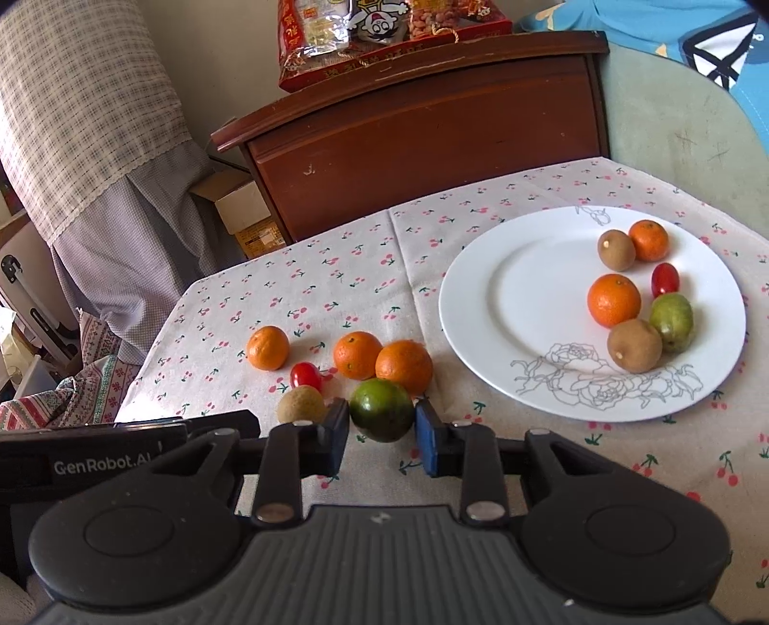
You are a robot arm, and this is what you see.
In this photo, of the red snack bag and the wooden cabinet, the more distant one is the red snack bag.
To grasp the green fruit at (x=381, y=409), the gripper must open about 2.7 cm.
Of the two, the brown fruit at (x=301, y=405) and the green fruit at (x=381, y=409), the farther is the brown fruit.
From the white plate at (x=505, y=298) to the green fruit at (x=381, y=409) it is 12.6 cm.
Measured from the camera, the cherry tomato is 21.3 cm away.
